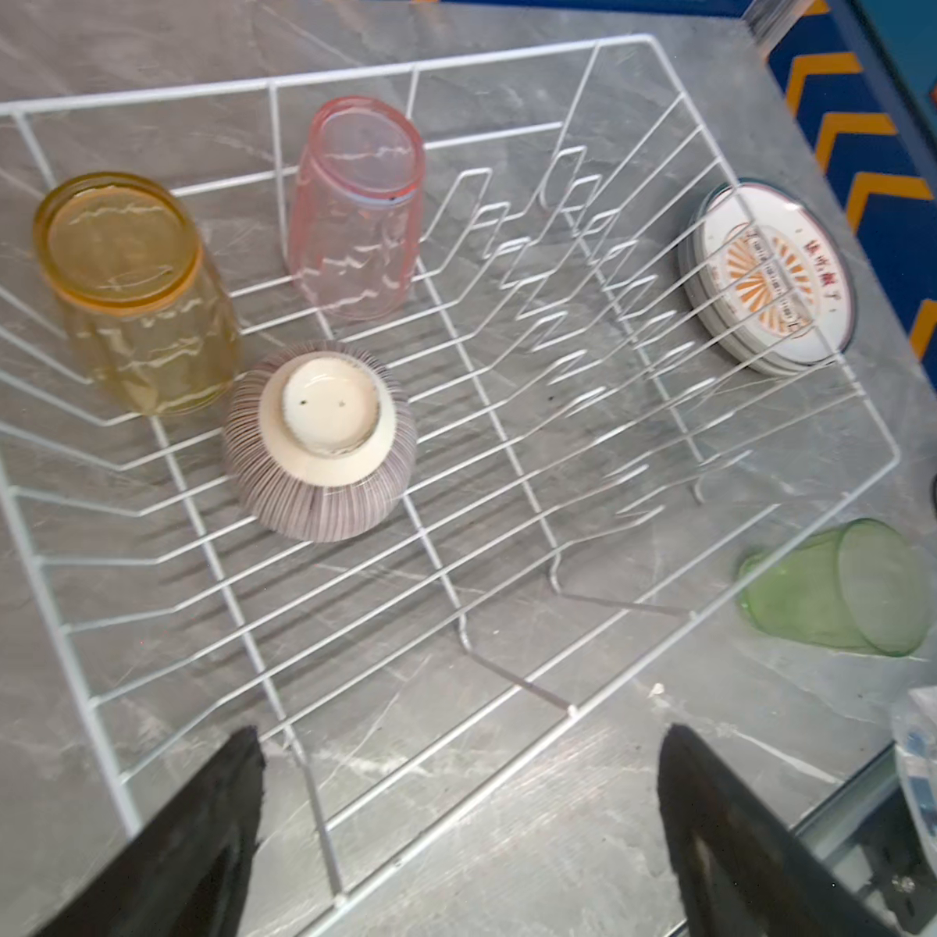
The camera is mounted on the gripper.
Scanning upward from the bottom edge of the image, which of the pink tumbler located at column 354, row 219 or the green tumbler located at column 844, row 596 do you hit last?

The pink tumbler.

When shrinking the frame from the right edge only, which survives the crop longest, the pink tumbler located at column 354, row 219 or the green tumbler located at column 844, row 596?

The pink tumbler.

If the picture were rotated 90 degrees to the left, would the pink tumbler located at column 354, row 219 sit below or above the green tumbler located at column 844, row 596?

Below.

